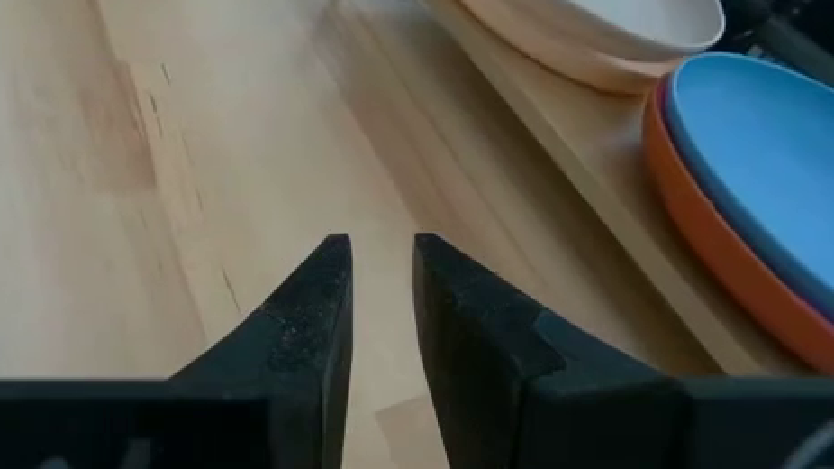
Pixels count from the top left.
> What is the remaining forward travel for the fingers to reach the orange plate at pixel column 782, row 312?
a. 8.2 centimeters
b. 3.1 centimeters
c. 5.1 centimeters
a
> Does reaching the orange plate at pixel column 782, row 312 mean moving the hand left or right?
a. right
b. left
a
> Figure out if the end effector must move up or down in its own image frame to point at the orange plate at pixel column 782, row 312.
a. up
b. down
b
